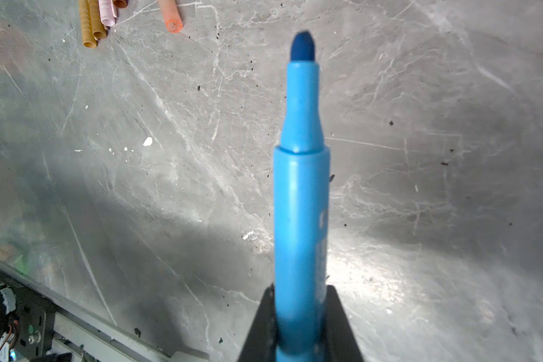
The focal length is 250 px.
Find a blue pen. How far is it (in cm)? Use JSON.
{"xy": [302, 155], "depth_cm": 5.6}
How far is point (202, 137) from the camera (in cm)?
23.5
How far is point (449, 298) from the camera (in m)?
0.155
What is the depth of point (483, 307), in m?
0.148
